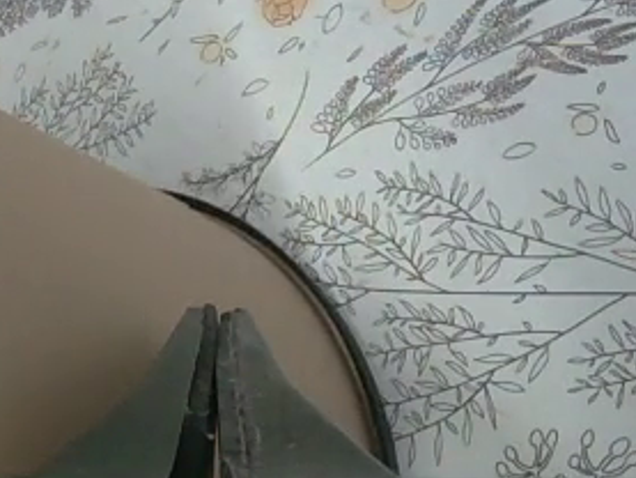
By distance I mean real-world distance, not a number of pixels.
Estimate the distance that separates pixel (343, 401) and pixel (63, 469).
about 14.2cm
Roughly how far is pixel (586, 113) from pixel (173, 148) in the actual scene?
about 12.4cm
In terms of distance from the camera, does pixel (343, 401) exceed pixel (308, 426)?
yes
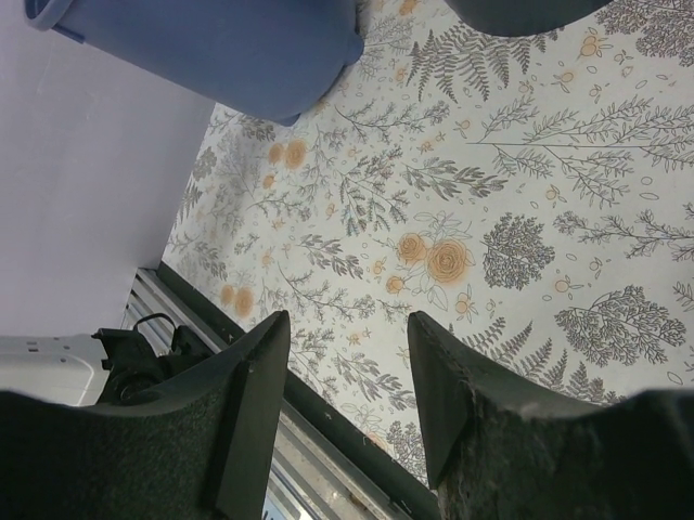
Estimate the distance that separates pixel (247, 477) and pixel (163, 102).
about 73.7cm
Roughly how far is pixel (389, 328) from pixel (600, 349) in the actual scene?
about 17.7cm
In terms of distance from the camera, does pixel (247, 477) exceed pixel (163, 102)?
no
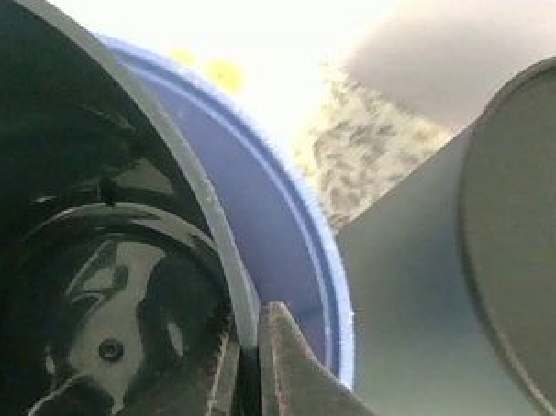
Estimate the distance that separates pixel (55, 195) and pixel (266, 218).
about 12.0cm
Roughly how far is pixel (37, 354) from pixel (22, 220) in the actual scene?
about 4.3cm
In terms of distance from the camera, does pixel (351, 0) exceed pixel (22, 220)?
yes
